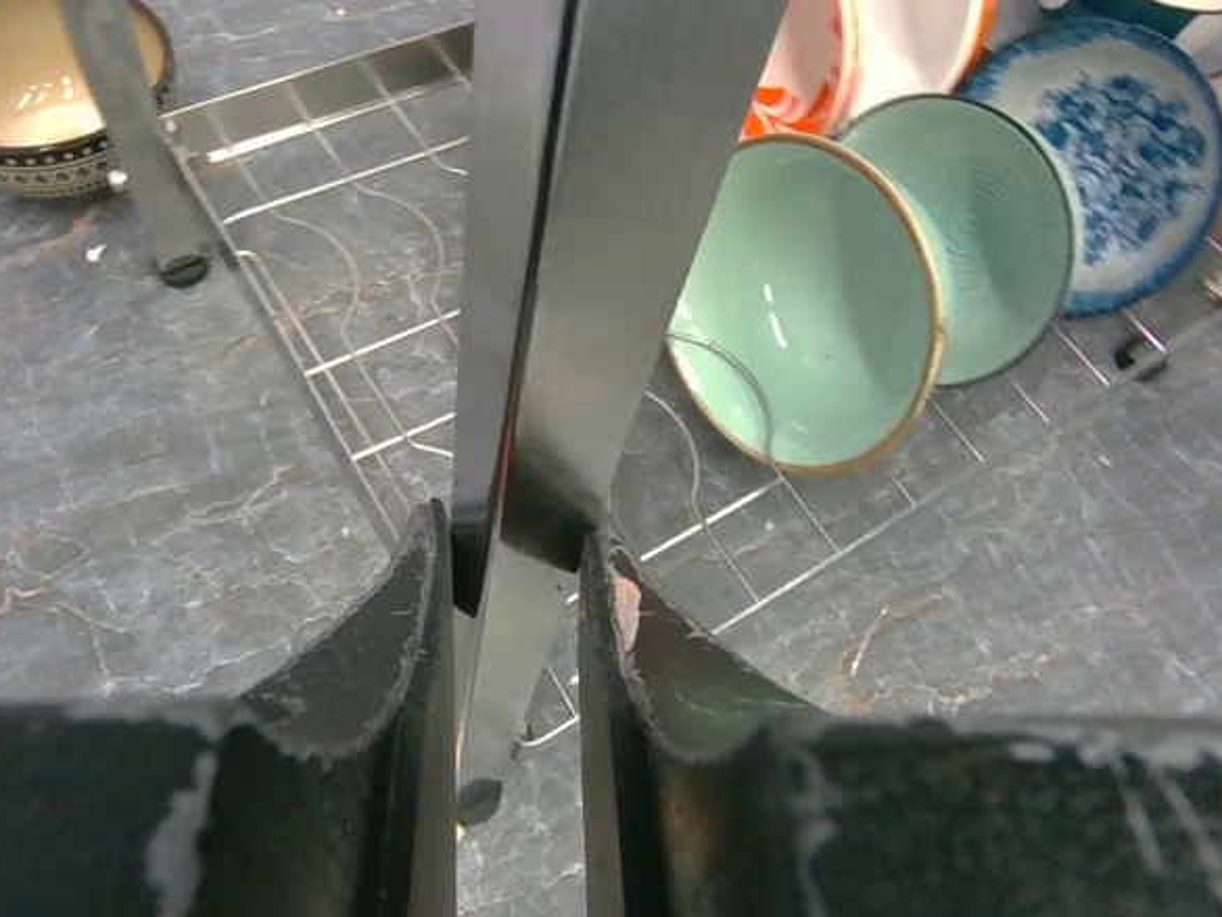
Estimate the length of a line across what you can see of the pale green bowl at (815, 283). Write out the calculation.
Real span ≈ 12.0 cm
Edge pixels: (762, 459), (871, 167)
Span in pixels = √((871 − 762)² + (459 − 167)²) = 312 px
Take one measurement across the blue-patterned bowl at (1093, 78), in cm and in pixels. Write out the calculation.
Real span ≈ 11.6 cm
Edge pixels: (1055, 24), (1175, 276)
Span in pixels = √((1175 − 1055)² + (276 − 24)²) = 279 px
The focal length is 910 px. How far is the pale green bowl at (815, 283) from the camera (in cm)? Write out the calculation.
Depth = focal length × real span ÷ span in pixels = 910 × 12.0 ÷ 312 = 35.0 cm
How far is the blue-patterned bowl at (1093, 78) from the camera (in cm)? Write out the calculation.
Depth = focal length × real span ÷ span in pixels = 910 × 11.6 ÷ 279 = 37.8 cm
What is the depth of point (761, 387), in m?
0.368
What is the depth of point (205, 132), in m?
0.457
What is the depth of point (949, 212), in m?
0.340
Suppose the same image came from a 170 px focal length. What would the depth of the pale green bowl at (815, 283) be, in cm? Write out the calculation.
Depth = focal length × real span ÷ span in pixels = 170 × 12.0 ÷ 312 = 6.5 cm
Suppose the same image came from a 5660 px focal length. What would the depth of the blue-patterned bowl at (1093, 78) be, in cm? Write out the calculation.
Depth = focal length × real span ÷ span in pixels = 5660 × 11.6 ÷ 279 = 235.3 cm
